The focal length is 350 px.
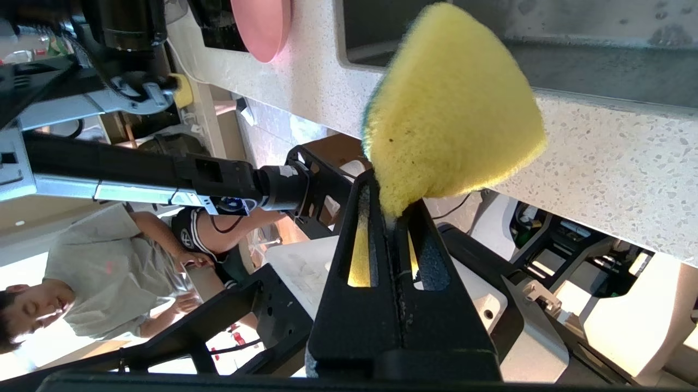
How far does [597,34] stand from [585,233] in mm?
629

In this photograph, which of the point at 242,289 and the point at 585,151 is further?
the point at 242,289

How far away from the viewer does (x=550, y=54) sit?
39.9 centimetres

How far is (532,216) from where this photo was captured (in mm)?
1049

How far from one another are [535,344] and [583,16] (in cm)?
39.2

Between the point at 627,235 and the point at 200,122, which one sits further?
the point at 200,122

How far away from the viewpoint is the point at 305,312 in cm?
30.0

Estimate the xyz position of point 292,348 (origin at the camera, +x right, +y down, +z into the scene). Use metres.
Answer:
(-0.047, 0.124, 0.281)

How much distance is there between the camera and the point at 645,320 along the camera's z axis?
2.821 ft

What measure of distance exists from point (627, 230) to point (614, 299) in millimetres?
838

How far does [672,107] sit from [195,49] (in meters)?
1.109

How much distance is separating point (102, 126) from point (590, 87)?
145.4 cm

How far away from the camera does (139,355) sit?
29.2 centimetres

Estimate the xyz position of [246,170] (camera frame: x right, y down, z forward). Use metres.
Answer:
(-0.178, -0.042, 0.600)

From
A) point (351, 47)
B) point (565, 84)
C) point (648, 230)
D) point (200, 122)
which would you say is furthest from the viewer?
point (200, 122)

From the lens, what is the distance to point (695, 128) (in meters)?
0.218

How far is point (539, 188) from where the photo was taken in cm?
31.4

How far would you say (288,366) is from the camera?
0.283 metres

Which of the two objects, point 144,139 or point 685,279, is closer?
point 685,279

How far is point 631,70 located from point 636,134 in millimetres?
116

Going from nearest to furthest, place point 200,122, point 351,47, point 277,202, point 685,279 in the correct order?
point 351,47
point 277,202
point 685,279
point 200,122

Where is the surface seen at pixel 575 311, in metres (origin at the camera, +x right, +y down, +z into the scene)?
(0.722, 0.374, 1.102)

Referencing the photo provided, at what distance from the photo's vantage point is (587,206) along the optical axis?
28.5 centimetres
